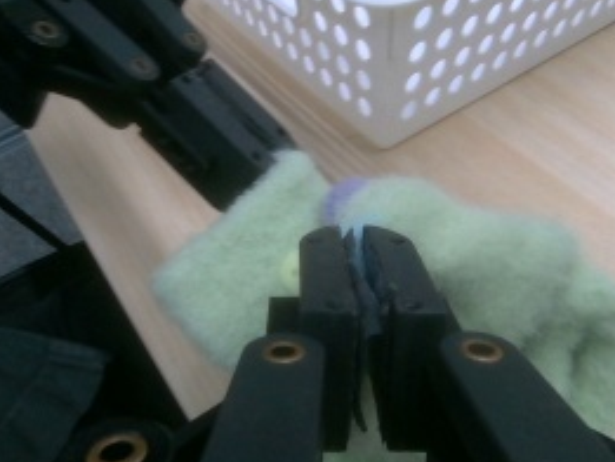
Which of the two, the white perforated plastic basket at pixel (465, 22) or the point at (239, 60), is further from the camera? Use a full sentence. Comparing how far the white perforated plastic basket at pixel (465, 22) and the point at (239, 60) are from the camera, the farther is the point at (239, 60).
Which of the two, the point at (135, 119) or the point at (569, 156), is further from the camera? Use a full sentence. Comparing how far the point at (135, 119) and the point at (569, 156) are from the camera, the farther is the point at (569, 156).
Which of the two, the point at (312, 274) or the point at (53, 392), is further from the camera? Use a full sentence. Comparing how far the point at (312, 274) and the point at (53, 392) are from the camera, the farther is the point at (53, 392).
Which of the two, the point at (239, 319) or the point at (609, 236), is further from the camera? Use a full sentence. Comparing how far the point at (239, 319) and the point at (609, 236) are from the camera, the farther is the point at (609, 236).
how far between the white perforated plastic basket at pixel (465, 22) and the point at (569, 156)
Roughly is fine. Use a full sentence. The white perforated plastic basket at pixel (465, 22) and the point at (569, 156) are 3 inches apart.
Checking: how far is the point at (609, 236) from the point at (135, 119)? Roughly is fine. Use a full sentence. Measured point to point, the point at (609, 236) and the point at (135, 119) are 8 inches apart.
